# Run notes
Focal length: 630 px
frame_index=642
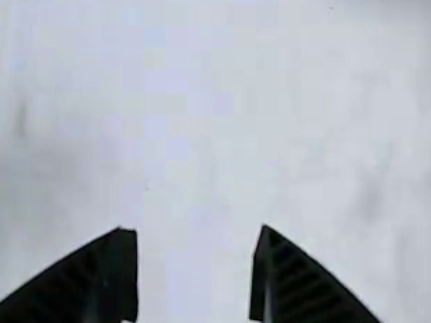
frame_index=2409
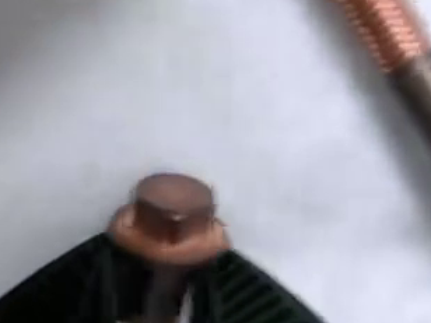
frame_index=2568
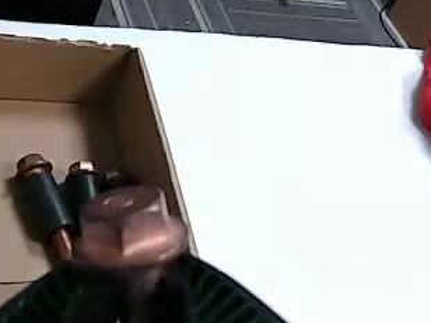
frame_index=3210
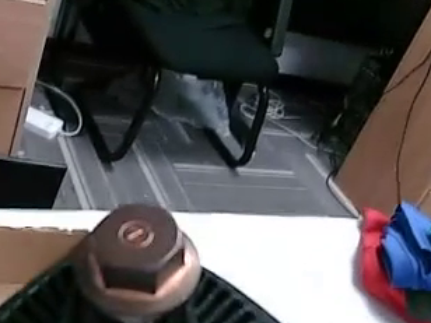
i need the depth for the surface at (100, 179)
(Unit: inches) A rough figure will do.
69
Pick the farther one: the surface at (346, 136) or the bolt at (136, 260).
surface at (346, 136)
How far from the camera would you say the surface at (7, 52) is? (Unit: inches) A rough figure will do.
46
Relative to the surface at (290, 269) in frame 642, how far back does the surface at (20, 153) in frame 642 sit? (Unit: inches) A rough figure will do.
3
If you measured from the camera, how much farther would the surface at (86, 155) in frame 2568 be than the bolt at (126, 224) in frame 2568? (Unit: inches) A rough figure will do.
10
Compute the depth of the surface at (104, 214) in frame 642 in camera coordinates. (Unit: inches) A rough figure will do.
8
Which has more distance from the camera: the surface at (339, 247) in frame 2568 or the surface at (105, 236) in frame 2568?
surface at (339, 247) in frame 2568
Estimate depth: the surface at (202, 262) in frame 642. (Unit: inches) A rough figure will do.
8
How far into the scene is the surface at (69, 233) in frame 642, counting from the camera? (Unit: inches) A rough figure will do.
8
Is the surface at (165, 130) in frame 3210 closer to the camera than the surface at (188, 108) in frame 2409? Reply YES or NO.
NO.
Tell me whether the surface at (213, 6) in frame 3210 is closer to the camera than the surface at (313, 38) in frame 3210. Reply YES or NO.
YES.
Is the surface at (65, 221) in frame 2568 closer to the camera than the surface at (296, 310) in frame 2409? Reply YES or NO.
NO.
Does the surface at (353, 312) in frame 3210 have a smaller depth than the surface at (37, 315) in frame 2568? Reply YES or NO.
NO.
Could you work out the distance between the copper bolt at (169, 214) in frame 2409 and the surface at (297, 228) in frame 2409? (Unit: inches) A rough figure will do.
1
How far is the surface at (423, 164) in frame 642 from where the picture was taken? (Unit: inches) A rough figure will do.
8
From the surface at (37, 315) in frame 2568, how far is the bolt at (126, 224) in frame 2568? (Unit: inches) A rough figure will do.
1
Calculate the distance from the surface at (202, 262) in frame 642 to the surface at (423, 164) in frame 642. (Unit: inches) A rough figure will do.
3
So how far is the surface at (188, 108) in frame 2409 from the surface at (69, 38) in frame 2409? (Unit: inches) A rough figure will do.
1
